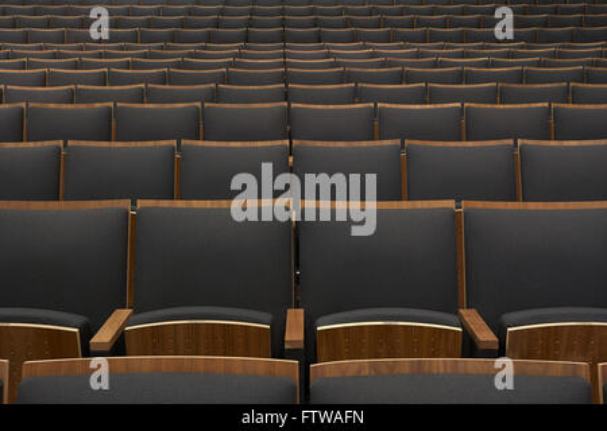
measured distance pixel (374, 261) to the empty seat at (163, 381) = 4.0 feet
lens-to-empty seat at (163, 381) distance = 5.9 feet
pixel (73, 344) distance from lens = 7.9 feet
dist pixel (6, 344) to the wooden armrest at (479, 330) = 4.0 feet
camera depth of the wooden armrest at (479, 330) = 8.3 feet
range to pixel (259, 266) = 9.5 feet
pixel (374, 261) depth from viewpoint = 9.5 feet
